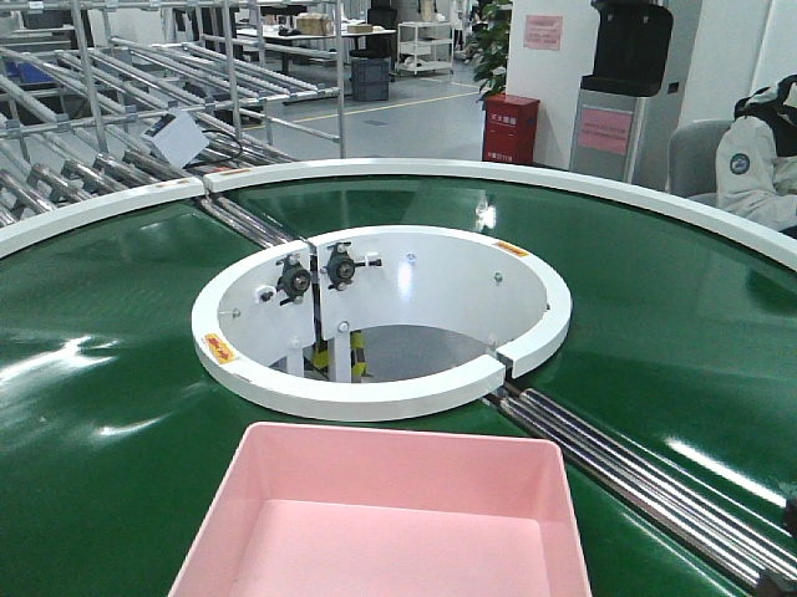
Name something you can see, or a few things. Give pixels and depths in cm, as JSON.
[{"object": "pink plastic bin", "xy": [290, 495], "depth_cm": 67.8}, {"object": "black water dispenser stand", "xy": [625, 115], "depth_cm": 328.3}, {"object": "white inner conveyor ring", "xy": [350, 322], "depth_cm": 136.1}, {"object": "white grey box device", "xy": [177, 136], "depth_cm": 199.1}, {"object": "metal roller rack", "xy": [99, 98], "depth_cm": 218.3}]
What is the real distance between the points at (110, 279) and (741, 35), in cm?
315.1
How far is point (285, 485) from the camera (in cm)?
67.5
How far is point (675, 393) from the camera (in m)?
0.870
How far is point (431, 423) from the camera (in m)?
0.803
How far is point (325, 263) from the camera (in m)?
1.265
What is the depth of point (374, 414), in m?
0.788
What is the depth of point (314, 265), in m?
1.247
